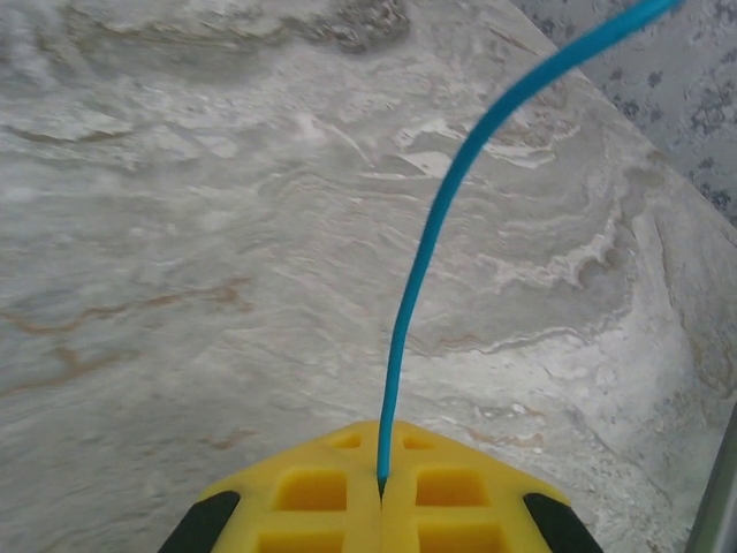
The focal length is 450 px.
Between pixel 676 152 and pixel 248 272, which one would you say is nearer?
pixel 248 272

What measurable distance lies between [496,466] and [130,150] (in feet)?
0.562

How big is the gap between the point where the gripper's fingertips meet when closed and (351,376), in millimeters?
72

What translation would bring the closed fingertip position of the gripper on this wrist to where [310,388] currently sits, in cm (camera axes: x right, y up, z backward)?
(-2.3, -0.3, -6.3)

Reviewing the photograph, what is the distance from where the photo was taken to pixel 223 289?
0.160 m

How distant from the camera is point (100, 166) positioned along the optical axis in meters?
0.164

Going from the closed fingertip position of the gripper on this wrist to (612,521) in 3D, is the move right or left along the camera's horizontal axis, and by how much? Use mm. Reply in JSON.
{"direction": "right", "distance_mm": 93}

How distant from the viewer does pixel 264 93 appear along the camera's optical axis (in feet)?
0.710

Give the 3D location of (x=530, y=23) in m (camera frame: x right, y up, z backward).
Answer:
(0.135, 0.218, -0.386)

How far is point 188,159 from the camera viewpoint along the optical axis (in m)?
0.181

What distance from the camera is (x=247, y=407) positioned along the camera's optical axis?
144 millimetres

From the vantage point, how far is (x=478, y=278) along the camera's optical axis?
0.700 ft

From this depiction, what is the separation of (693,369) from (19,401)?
11.76 inches

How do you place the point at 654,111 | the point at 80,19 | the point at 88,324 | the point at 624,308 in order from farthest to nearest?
the point at 654,111 > the point at 624,308 > the point at 80,19 > the point at 88,324

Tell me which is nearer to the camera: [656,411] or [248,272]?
[248,272]

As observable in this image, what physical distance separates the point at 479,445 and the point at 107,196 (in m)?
0.164

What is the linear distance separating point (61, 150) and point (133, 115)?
0.103ft

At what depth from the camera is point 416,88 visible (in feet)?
0.884

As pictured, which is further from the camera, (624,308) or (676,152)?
(676,152)

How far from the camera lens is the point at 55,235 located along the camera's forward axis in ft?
0.481

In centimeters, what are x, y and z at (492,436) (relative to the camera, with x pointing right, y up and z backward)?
(4.6, -6.2, -17.5)

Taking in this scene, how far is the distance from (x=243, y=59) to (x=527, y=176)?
171 mm

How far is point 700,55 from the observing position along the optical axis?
377 millimetres

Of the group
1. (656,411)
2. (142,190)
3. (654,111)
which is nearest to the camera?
(142,190)

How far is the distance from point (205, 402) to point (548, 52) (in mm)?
376

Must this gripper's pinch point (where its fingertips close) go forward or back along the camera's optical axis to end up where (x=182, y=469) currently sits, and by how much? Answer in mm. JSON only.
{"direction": "forward", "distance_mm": 36}

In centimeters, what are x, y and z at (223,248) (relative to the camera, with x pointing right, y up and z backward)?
(-5.6, 1.1, -16.8)
